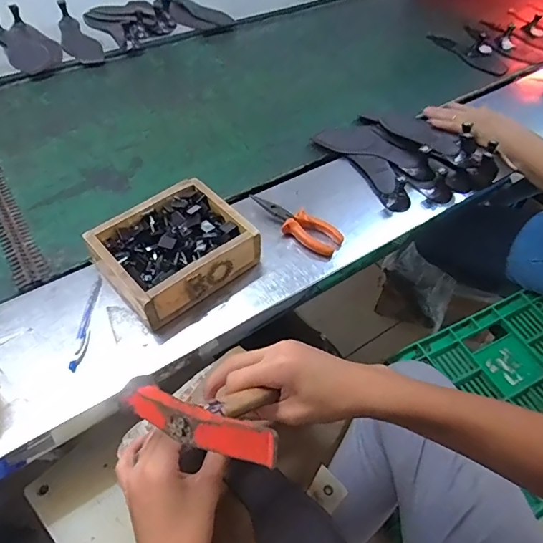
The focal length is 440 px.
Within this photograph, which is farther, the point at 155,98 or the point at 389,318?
the point at 389,318

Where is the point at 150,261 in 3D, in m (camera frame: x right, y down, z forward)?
(-0.158, -0.014, 0.571)

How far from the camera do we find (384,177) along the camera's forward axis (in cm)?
70.8

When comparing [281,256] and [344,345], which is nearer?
[281,256]

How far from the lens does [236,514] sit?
0.394 meters

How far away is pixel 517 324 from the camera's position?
818mm

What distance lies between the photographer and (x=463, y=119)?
0.786 meters

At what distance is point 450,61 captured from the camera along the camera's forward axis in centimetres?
104.1

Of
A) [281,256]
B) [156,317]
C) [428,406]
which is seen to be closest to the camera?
[428,406]

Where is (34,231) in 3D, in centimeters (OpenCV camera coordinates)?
(-36.3, -6.1, 66.8)

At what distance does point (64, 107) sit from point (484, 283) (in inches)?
37.47

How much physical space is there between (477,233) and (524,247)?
8.6cm

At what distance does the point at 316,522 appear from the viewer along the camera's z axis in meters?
0.400

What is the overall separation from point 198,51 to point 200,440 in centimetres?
97.6

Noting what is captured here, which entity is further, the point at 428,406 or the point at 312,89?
the point at 312,89

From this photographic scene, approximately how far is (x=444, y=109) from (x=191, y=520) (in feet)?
2.665

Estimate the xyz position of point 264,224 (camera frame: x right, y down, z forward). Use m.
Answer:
(-0.010, -0.070, 0.653)

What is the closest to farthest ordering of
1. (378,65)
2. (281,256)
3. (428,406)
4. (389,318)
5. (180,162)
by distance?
(428,406), (281,256), (180,162), (378,65), (389,318)

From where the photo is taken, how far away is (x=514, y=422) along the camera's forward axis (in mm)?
380

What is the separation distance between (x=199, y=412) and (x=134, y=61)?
3.081 feet

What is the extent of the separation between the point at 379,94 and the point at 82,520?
0.929m

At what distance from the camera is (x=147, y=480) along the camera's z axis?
335mm

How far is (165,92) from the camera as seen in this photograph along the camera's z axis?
3.046 ft
